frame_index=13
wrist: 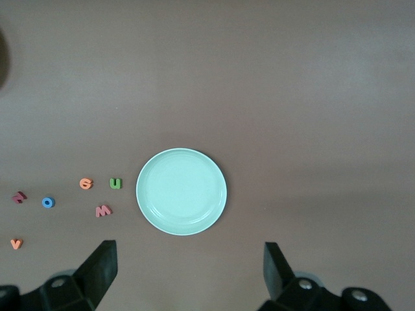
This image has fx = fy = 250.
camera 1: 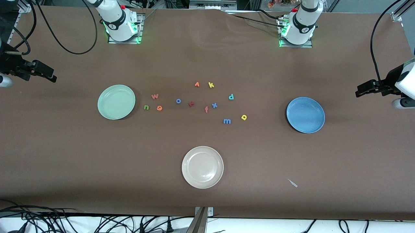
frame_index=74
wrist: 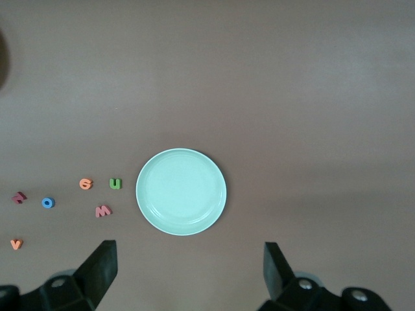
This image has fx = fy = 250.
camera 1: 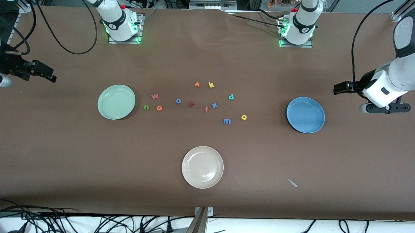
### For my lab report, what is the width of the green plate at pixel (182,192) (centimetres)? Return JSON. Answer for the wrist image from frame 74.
{"result_cm": 20}

